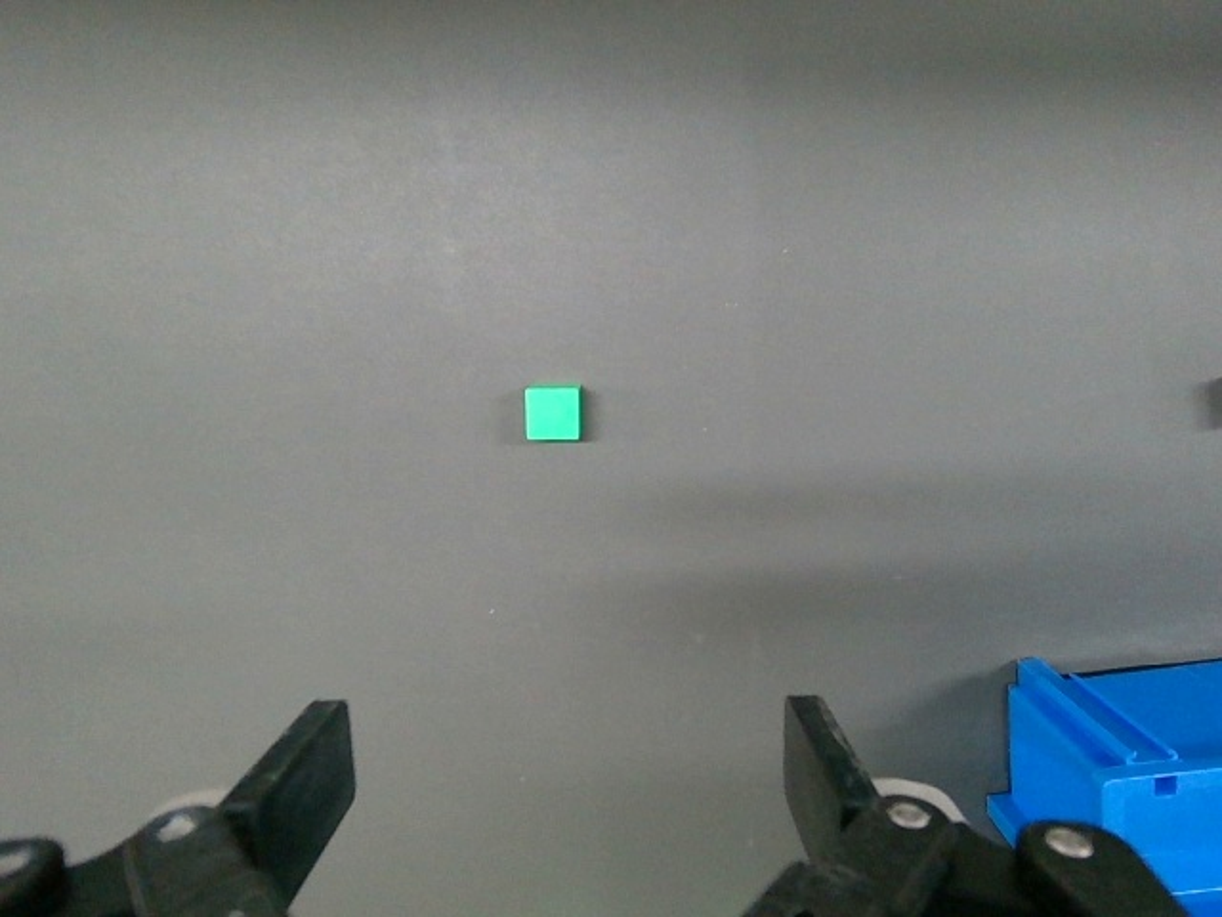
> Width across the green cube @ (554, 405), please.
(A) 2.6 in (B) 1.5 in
B
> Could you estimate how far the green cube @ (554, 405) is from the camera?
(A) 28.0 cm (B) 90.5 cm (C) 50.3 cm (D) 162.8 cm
C
